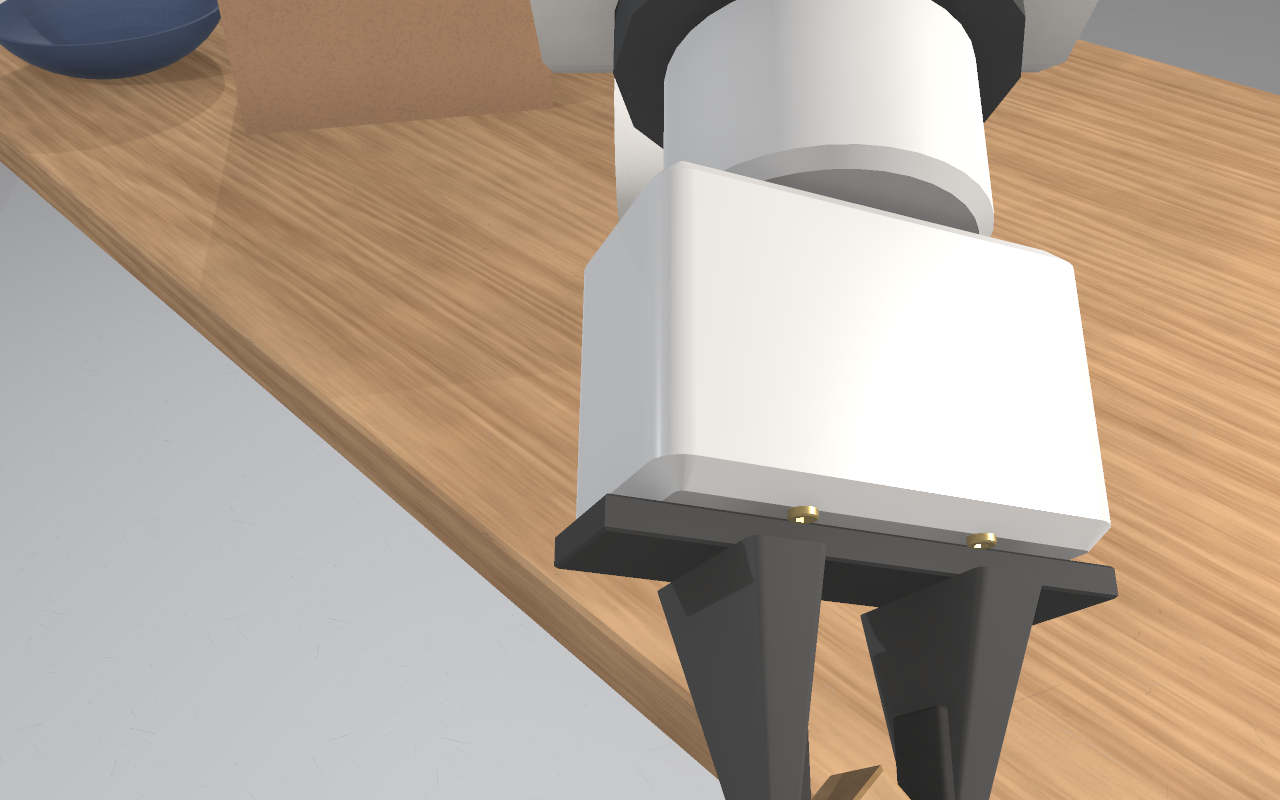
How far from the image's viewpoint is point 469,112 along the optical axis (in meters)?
0.823

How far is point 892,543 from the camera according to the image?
0.207 metres

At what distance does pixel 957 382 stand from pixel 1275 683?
10.91 inches

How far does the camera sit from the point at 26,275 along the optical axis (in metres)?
2.236

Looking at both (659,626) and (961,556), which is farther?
(659,626)

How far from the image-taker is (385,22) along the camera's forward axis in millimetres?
779

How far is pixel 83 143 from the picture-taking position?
797 mm

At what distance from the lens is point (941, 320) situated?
0.710 feet

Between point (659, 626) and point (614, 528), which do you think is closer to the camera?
point (614, 528)

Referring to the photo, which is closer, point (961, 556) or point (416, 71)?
point (961, 556)

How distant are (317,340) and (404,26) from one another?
27.5cm

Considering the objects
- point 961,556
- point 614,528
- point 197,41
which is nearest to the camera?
point 614,528

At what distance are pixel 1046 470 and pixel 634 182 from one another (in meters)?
0.323

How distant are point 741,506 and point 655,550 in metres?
0.015

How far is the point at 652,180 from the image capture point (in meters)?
0.210

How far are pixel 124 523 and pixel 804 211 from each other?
1645mm

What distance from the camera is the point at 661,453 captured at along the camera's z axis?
0.617ft

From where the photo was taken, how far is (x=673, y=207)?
0.205 m

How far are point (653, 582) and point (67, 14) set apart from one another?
743 mm

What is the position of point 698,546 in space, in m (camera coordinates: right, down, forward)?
(0.009, 0.023, 0.195)

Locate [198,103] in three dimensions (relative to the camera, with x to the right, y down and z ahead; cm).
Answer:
(-30.1, -20.2, 84.8)

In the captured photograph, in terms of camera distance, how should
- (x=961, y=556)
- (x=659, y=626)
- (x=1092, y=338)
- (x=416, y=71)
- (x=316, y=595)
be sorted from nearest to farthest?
(x=961, y=556)
(x=659, y=626)
(x=1092, y=338)
(x=416, y=71)
(x=316, y=595)

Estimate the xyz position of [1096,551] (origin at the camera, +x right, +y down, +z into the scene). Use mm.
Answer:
(173, 57, 471)
